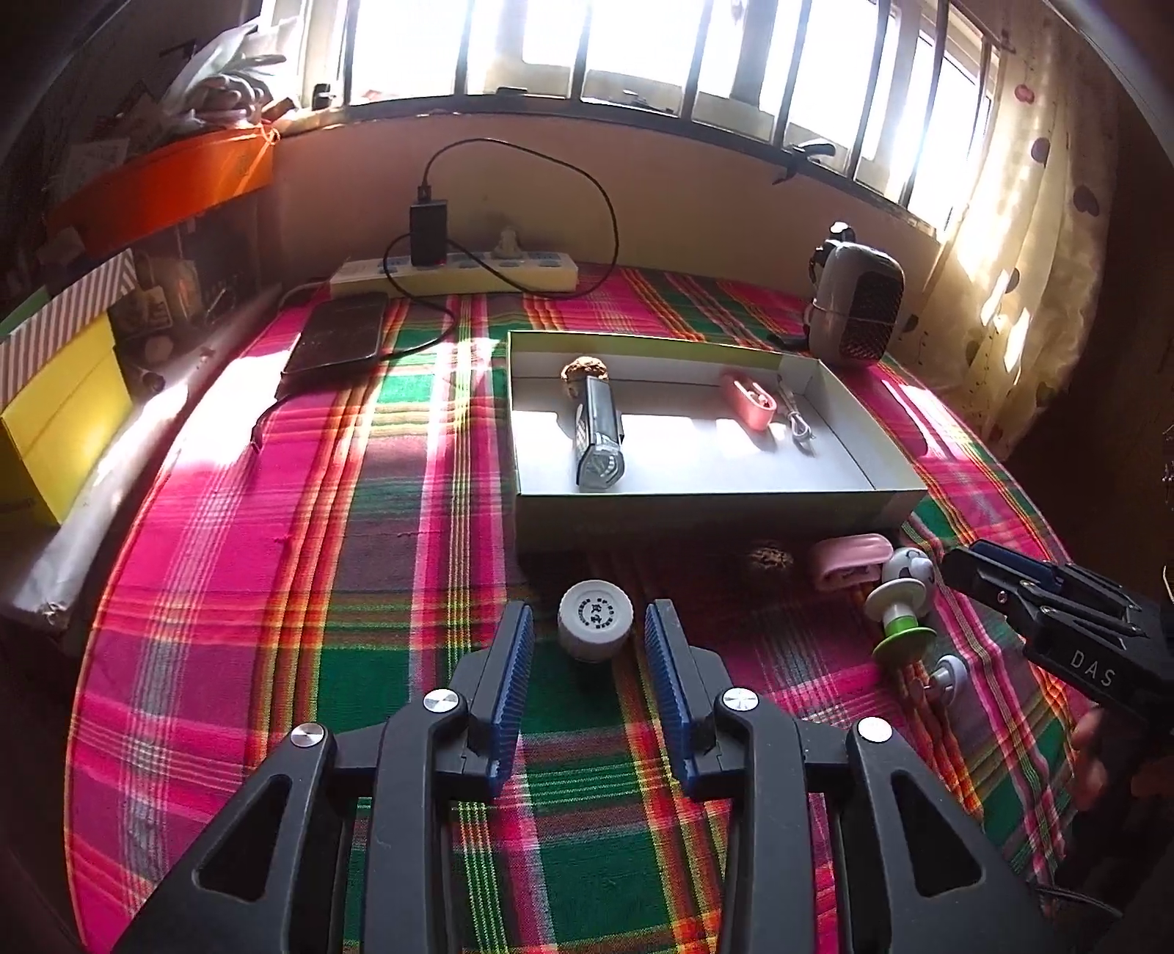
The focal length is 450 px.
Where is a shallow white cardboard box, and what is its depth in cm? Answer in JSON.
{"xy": [704, 505], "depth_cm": 18.9}
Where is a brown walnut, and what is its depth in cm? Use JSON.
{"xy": [585, 368], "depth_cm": 25.8}
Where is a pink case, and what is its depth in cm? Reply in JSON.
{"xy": [849, 559], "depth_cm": 18.8}
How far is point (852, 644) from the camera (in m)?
0.18
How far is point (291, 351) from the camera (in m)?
0.28
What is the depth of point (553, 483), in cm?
22.6
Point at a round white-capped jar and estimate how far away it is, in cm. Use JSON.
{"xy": [594, 618], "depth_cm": 15.7}
